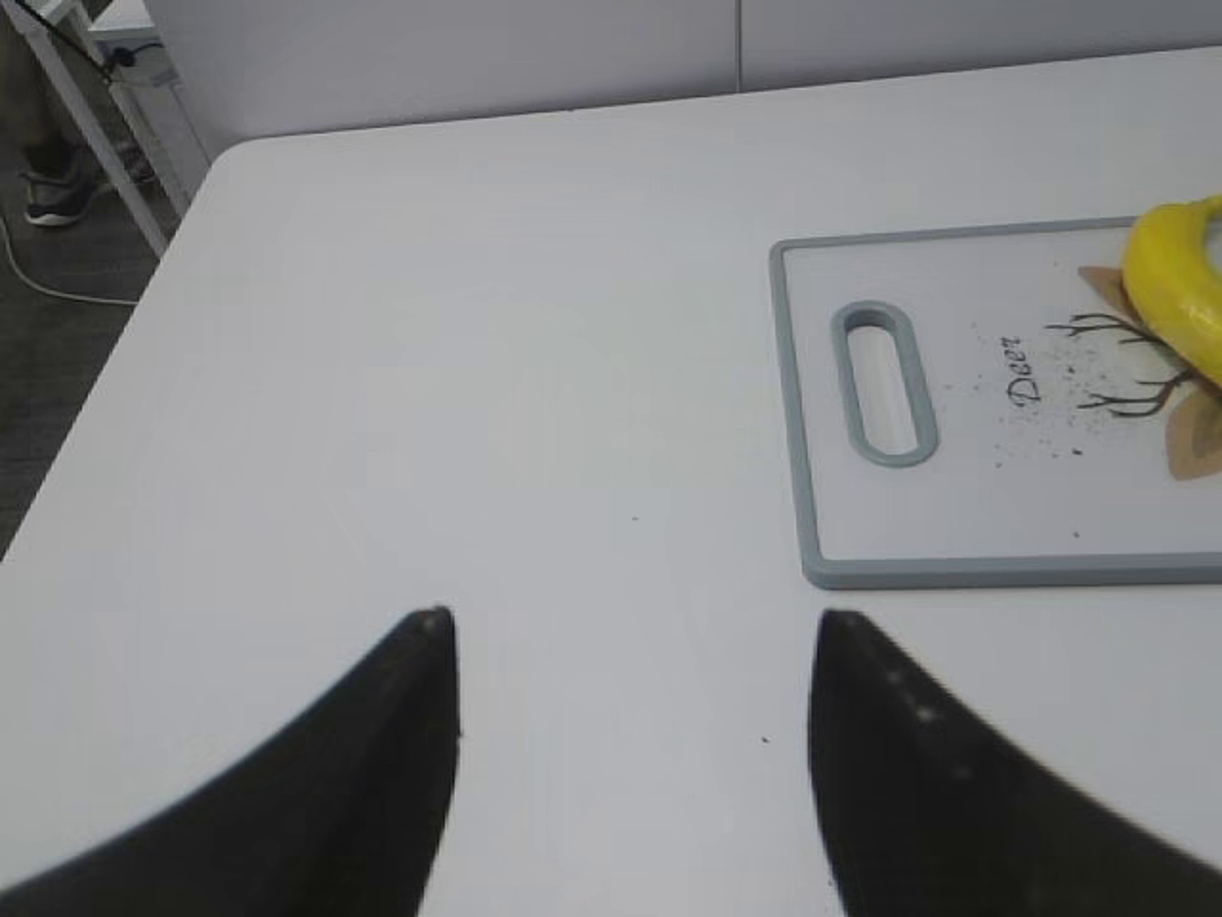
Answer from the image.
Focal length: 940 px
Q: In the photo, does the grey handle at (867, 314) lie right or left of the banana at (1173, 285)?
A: left
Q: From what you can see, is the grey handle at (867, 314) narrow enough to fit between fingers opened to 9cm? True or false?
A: true
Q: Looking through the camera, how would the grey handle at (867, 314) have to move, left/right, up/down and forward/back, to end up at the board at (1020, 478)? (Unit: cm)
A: right by 4.4cm, down by 8.2cm, back by 8.2cm
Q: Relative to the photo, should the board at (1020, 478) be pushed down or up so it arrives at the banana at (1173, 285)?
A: up
